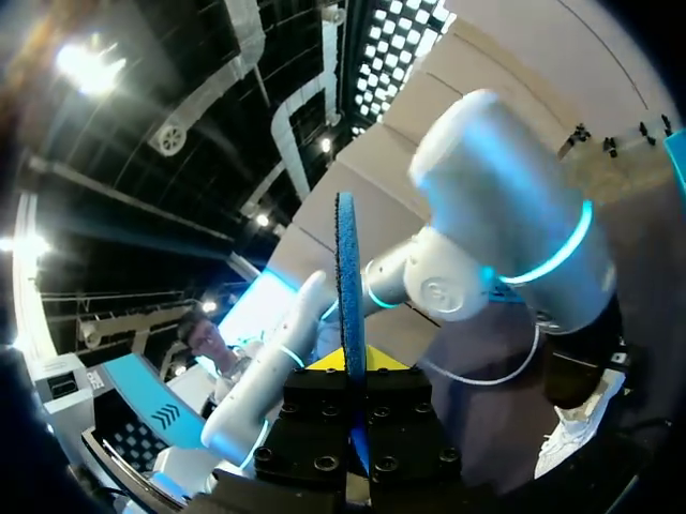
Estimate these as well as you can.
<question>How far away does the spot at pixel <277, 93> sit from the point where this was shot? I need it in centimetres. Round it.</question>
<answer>373 centimetres</answer>
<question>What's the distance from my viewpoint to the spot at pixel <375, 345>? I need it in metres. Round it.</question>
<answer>2.05 metres</answer>
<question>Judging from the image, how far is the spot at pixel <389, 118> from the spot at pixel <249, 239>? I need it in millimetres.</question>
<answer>5506 millimetres</answer>
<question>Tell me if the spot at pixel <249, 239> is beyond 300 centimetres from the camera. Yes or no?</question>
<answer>Yes</answer>
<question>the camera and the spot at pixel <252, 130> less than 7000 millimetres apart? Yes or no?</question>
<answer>Yes</answer>
